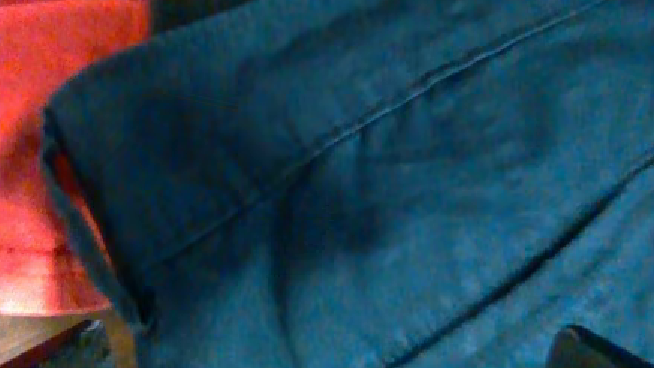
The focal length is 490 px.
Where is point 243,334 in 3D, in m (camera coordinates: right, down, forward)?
(-0.024, 0.044, 0.143)

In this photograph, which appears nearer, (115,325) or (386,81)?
(115,325)

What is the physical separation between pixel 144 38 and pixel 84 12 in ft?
0.055

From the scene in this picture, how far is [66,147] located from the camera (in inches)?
5.04

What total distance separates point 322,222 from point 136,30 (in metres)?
0.081

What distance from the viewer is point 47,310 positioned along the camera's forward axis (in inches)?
5.00

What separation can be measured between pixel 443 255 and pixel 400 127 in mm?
49

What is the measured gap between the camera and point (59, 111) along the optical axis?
12.6cm

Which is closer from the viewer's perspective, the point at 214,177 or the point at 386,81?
the point at 214,177

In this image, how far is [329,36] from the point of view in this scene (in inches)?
6.41

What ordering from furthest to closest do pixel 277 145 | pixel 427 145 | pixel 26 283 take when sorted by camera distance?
pixel 427 145 → pixel 277 145 → pixel 26 283

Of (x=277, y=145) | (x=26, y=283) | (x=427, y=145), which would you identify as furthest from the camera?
(x=427, y=145)

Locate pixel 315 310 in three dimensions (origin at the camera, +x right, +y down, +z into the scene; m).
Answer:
(-0.004, 0.040, 0.155)

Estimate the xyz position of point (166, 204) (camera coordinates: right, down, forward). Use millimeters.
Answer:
(-45, 6, 137)

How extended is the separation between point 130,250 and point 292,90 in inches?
2.69

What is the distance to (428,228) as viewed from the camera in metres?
0.176

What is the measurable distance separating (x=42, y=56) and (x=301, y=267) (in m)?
0.095

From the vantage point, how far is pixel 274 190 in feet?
0.502

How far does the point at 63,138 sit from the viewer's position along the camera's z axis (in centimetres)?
12.7

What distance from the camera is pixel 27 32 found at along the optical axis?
0.413 ft

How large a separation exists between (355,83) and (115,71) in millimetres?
75

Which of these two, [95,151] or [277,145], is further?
[277,145]

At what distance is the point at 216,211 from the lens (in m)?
0.143
